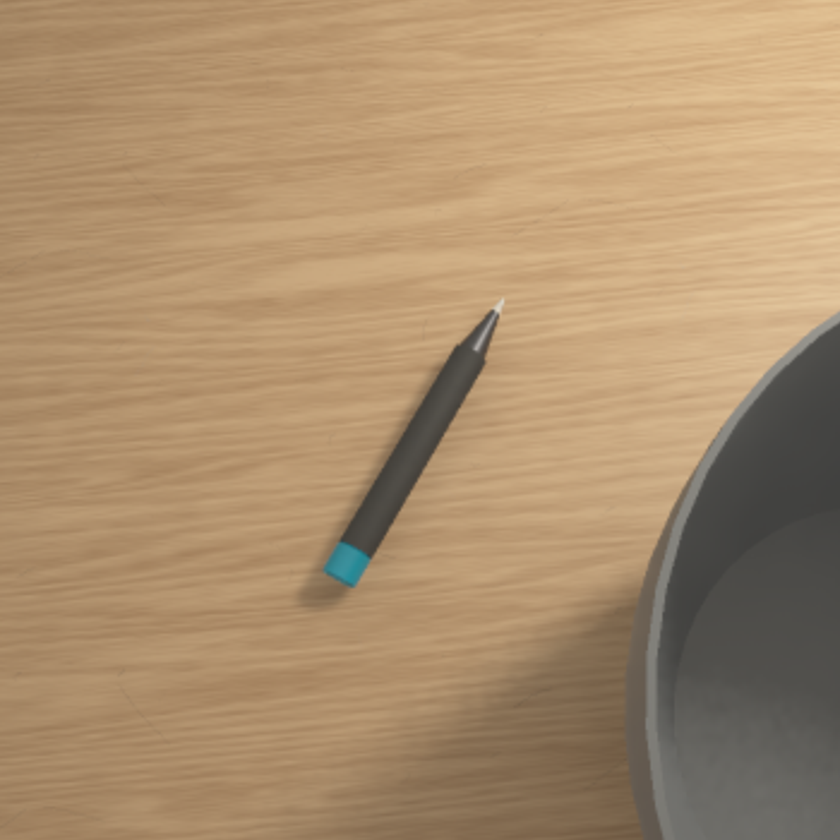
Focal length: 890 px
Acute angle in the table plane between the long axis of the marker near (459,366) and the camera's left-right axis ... 60°
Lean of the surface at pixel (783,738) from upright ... 90°
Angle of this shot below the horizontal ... 70°
